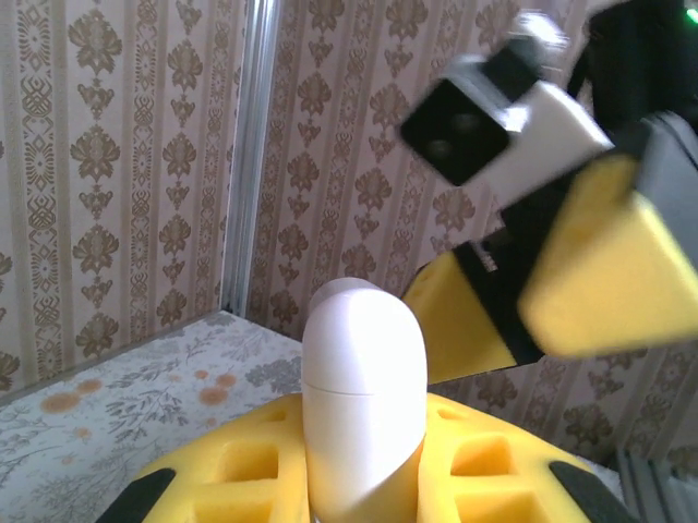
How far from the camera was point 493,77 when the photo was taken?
16.0cm

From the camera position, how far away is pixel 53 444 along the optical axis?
464 millimetres

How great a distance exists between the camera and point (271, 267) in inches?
33.61

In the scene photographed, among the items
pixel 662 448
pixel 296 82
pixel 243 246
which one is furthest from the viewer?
pixel 243 246

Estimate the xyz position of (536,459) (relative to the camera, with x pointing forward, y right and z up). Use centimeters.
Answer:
(6.2, 2.7, -2.9)

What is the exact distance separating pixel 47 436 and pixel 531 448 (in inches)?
22.65

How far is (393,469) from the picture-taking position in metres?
0.06

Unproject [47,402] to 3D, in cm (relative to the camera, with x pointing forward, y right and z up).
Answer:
(52.1, -37.8, -17.4)

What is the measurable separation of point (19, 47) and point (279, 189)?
1.397 feet

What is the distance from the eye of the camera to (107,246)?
2.015ft

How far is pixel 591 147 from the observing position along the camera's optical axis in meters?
0.17

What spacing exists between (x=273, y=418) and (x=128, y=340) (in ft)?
2.37

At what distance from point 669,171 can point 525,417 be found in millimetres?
671

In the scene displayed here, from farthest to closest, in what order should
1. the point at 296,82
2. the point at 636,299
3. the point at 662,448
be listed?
the point at 296,82
the point at 662,448
the point at 636,299

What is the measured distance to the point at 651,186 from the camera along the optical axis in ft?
0.33

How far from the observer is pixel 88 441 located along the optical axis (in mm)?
476

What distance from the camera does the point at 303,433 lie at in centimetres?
6.9

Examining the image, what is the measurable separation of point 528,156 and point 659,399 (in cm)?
59.9

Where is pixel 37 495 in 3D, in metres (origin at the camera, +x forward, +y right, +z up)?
(0.406, -0.304, -0.225)

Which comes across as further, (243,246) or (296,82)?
(243,246)

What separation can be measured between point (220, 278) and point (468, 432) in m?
0.85

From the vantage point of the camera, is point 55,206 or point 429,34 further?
point 429,34

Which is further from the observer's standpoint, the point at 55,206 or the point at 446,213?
the point at 446,213
